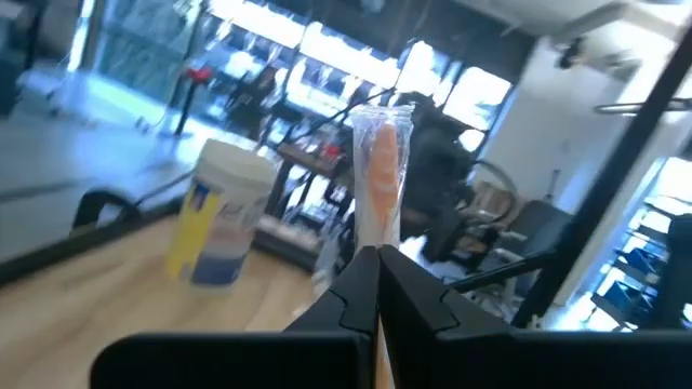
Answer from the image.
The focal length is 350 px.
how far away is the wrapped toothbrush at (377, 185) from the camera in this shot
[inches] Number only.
5.1
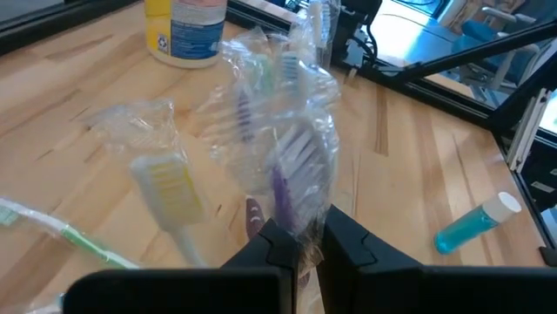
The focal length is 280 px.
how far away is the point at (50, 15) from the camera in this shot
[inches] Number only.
14.9
